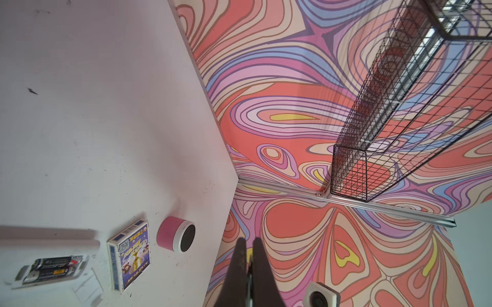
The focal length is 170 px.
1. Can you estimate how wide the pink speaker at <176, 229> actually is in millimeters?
77 millimetres
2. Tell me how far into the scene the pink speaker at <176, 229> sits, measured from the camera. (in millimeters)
361 millimetres
